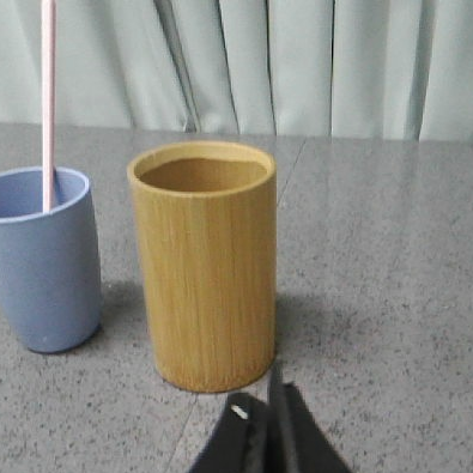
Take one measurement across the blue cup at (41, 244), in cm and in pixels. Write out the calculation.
Real span ≈ 12.2 cm
Opposite edges: (11, 170), (81, 343)
Apparent span = √((81 − 11)² + (343 − 170)²) = 187 px
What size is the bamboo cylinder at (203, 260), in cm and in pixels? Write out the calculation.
Real span ≈ 15.0 cm
Opposite edges: (200, 141), (208, 391)
Apparent span = √((208 − 200)² + (391 − 141)²) = 250 px
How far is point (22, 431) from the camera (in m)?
0.337
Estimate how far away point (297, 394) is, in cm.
11.1
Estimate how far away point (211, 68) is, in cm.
72.9
